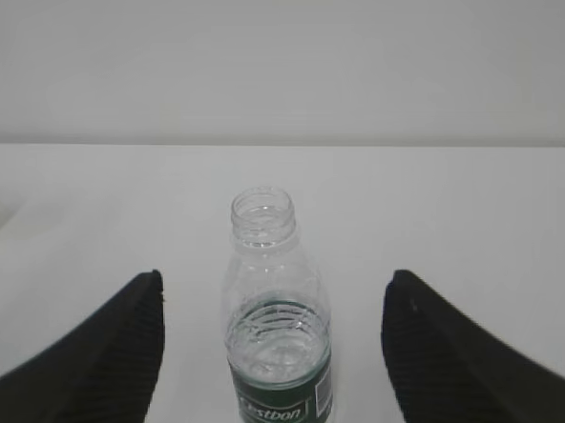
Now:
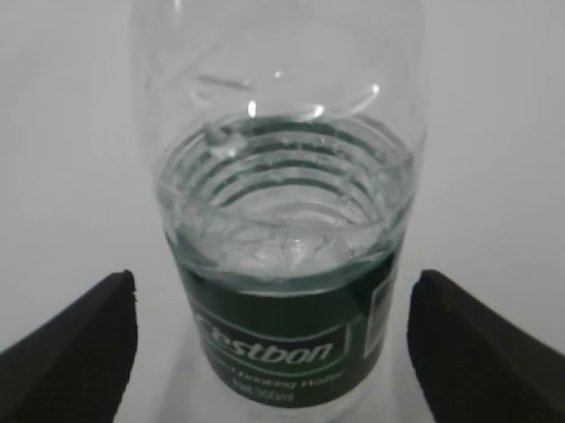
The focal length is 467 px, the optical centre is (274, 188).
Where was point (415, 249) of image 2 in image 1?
[342, 338]
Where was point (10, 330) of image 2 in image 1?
hidden
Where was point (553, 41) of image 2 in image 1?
[438, 200]
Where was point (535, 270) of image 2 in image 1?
hidden
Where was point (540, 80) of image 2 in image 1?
[426, 228]
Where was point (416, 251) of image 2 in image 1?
[342, 339]
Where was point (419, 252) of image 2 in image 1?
[344, 340]
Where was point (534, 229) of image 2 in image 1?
hidden
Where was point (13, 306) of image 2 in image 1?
hidden
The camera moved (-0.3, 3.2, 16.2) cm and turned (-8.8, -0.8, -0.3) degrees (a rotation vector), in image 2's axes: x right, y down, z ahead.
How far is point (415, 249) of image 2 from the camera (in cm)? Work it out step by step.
Match in image 1: (342, 338)
Lens distortion: small
With the camera's turn undone = (342, 338) rotated by (8.8, 0.8, 0.3) degrees = (346, 263)
Parallax in x = 346 - 415 = -69 px
Pixels from centre = 346 - 274 = 72 px
Depth = (focal length * move right - pixels from centre * move ahead) / parallax = (467 * (-0.3) - 72 * 16.2) / (-69) = (-140.1 - 1166.4) / (-69) = -1306.5 / (-69) = 18.9 cm
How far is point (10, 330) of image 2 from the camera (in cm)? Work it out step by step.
Match in image 1: hidden, so can't triangulate
Depth ~ 17.6 cm
